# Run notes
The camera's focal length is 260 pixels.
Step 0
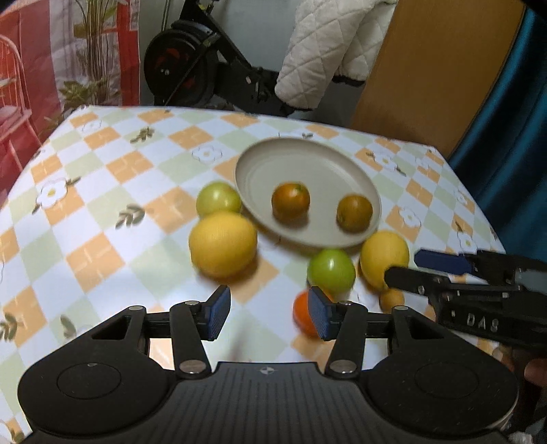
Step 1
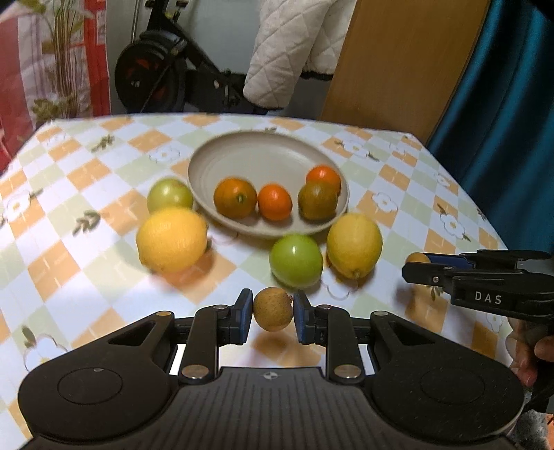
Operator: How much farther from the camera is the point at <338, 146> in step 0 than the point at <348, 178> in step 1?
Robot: 67 millimeters.
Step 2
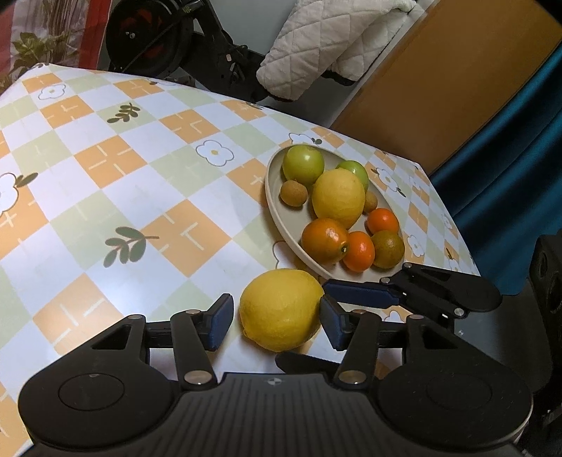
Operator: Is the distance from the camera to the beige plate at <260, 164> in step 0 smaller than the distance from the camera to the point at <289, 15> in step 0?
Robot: Yes.
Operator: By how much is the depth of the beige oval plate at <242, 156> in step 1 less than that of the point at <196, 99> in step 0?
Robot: 780 millimeters.
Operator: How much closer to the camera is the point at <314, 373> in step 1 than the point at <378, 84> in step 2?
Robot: 477 millimeters.
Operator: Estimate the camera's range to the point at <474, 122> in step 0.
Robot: About 479 millimeters.
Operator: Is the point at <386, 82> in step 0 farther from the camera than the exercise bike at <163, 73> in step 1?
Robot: No.
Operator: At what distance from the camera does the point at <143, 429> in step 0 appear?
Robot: About 36 millimeters.
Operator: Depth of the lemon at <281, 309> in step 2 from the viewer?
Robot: About 150 millimeters.
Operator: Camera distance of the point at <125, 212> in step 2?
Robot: About 190 millimeters.
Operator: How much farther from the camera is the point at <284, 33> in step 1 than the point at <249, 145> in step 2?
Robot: 286 millimeters.
